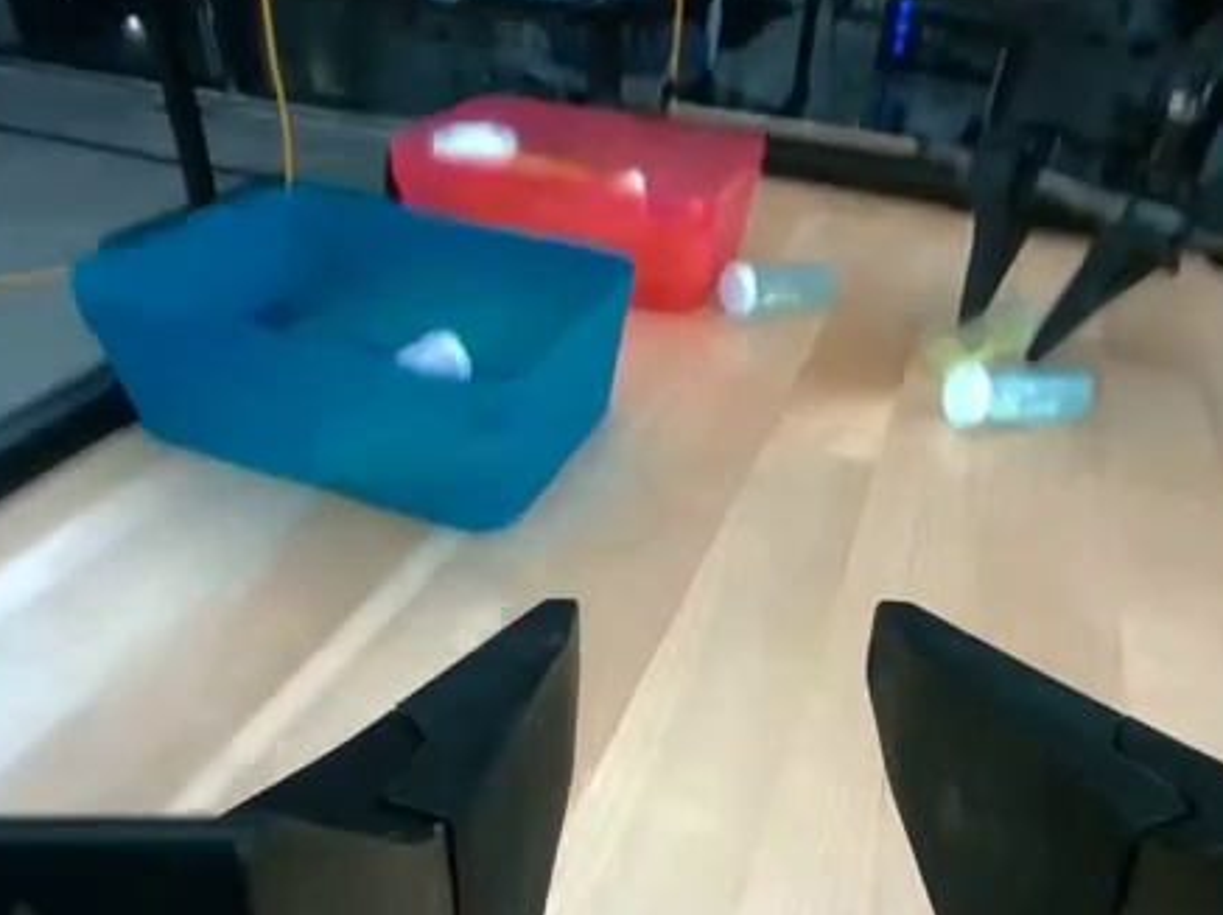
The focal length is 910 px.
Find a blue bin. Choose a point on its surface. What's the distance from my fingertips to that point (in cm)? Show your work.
Where the fingertips would meet: pixel (727, 653), depth ≈ 11.0 cm
Blue bin: pixel (376, 264), depth ≈ 41.9 cm
Forward = object depth - fingertip depth = 41.9 - 11.0 = 30.9 cm
Right of the fingertips ≈ -13.4 cm
Down from the fingertips ≈ -12.6 cm
Distance = sqrt(forward^2 + right^2 + down^2) = sqrt(30.9^2 + (-13.4)^2 + (-12.6)^2) = 36.0 cm
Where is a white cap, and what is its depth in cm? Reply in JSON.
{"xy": [737, 286], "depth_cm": 47.9}
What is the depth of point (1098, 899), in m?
0.063
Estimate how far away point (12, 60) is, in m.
4.223
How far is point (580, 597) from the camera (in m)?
0.302
